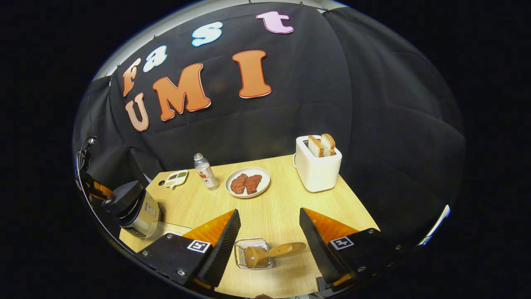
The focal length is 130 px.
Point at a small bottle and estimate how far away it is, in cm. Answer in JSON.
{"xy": [201, 164], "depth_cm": 49.8}
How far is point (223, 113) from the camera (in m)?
0.655
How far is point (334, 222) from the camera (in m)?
0.096
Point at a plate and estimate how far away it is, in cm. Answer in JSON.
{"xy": [249, 170], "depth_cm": 62.3}
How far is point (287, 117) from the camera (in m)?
0.681
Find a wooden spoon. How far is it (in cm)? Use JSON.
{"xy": [290, 248], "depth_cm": 13.7}
